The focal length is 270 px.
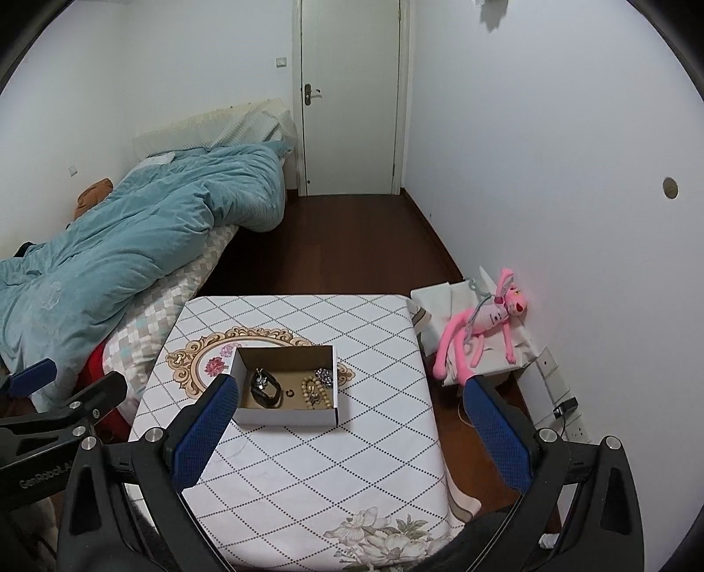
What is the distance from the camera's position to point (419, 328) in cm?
71.3

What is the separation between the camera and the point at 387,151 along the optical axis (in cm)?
210.5

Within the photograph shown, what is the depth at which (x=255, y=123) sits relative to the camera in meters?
1.723

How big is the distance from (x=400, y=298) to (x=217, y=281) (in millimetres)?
1173

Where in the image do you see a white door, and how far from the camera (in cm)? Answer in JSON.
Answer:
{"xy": [350, 97], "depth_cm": 176.3}

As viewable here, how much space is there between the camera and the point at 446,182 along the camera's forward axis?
4.540 feet

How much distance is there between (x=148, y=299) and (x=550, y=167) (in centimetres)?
120.9

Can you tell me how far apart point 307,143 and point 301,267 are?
4.086ft

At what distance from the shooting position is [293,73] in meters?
1.570

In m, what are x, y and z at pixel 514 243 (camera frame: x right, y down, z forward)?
(0.590, -0.198, 0.836)

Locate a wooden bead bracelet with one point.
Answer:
(313, 394)

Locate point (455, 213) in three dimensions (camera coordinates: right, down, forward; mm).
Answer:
(563, -461, 1332)

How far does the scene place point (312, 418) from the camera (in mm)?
386

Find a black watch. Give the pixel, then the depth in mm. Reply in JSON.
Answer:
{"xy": [266, 390], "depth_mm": 458}

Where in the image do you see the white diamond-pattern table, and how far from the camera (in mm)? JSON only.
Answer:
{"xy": [316, 475], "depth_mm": 347}

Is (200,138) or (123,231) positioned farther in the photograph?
(200,138)

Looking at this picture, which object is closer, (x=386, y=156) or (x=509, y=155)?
(x=509, y=155)

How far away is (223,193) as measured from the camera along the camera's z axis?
86.0cm

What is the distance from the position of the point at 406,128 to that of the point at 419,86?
48.6 centimetres

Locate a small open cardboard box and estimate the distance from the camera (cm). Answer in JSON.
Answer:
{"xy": [287, 416], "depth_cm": 37.7}

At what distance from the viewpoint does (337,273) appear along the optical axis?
58.50 inches

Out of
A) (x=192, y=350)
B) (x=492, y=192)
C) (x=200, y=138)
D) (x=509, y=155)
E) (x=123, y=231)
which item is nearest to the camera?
(x=192, y=350)

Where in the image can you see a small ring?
[290,393]
